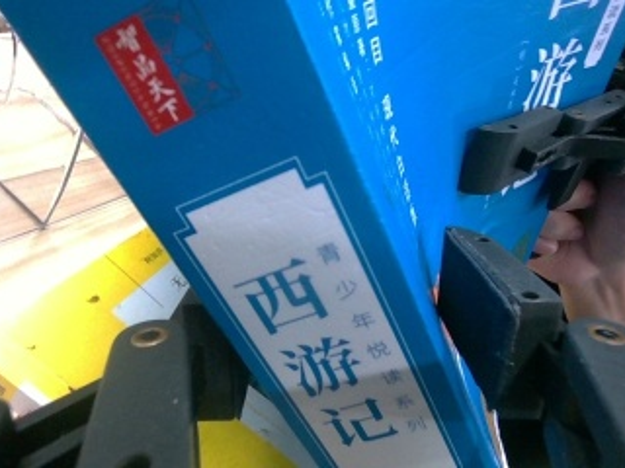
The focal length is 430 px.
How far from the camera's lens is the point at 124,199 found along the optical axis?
1.016 ft

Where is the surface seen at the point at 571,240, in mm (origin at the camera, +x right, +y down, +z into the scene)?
(144, 4, 234)

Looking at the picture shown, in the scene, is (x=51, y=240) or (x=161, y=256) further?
(x=51, y=240)

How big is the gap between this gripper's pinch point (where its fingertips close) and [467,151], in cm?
7.0

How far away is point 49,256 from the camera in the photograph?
0.244 metres

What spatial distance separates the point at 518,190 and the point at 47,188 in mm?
278

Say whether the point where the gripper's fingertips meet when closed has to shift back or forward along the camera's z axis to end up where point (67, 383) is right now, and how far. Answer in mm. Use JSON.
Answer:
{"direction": "forward", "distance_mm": 24}

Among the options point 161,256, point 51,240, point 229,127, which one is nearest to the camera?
point 229,127

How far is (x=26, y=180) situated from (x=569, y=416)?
0.309 metres

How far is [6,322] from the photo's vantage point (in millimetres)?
140

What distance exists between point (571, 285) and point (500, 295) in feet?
0.698

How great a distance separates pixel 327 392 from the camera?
7.8 cm

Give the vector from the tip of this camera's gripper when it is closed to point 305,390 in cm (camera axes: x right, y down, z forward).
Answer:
(-1.1, 2.1, -3.6)

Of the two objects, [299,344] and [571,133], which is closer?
[299,344]

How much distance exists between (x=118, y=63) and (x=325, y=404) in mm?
65

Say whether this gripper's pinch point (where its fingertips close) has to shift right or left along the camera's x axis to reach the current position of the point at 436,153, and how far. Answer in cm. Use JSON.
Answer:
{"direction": "right", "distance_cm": 3.2}

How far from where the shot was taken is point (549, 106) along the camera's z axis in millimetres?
156

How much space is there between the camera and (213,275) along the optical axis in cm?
6.4

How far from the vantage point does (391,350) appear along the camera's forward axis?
72 mm

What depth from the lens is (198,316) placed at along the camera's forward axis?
0.260 ft

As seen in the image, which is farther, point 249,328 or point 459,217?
point 459,217

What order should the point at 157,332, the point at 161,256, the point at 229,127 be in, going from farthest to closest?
1. the point at 161,256
2. the point at 157,332
3. the point at 229,127

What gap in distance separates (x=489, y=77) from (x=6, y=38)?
0.397m

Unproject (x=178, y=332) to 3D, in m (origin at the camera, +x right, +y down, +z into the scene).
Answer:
(-0.023, 0.017, 0.073)

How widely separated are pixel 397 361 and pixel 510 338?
19 millimetres

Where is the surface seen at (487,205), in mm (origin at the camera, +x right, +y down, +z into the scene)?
(73, -12, 176)

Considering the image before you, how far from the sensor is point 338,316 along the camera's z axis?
68 mm
